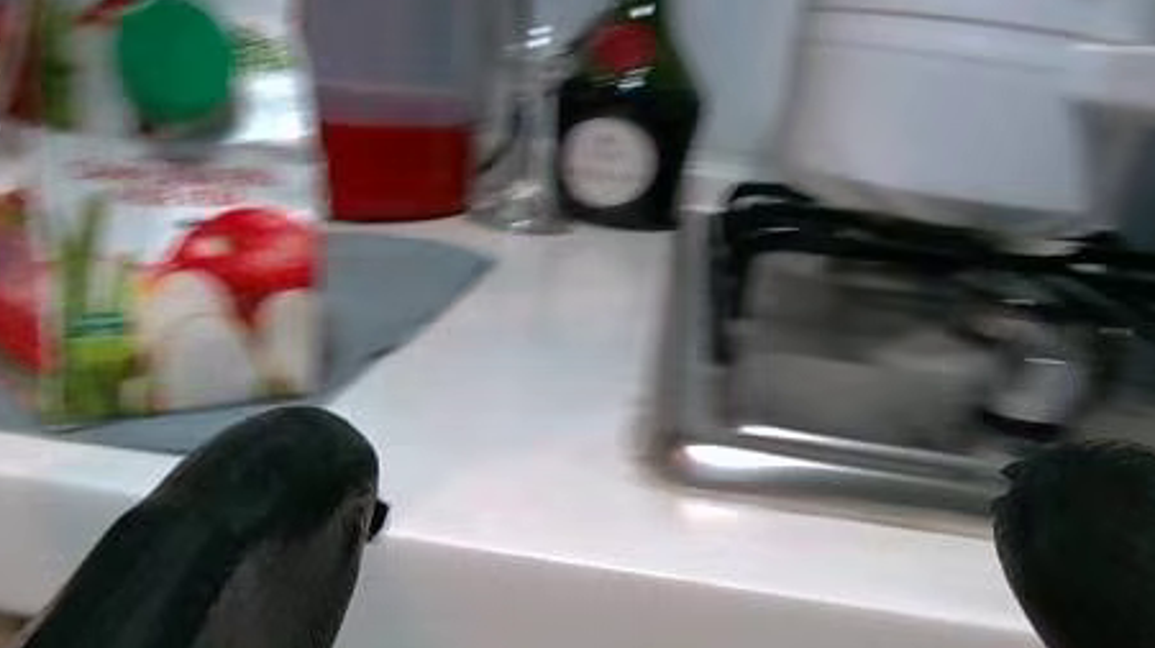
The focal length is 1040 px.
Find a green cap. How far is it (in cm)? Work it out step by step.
Pixel: (172, 49)
Endpoints: (119, 60), (234, 60)
Size in pixels = 234 − 119 = 115 px
Real size ≈ 2.7 cm
Depth = focal length × real size / size in pixels = 1040 × 2.7 / 115 = 24.4 cm
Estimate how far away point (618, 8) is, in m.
0.642
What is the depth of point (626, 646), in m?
0.229
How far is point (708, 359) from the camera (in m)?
0.333
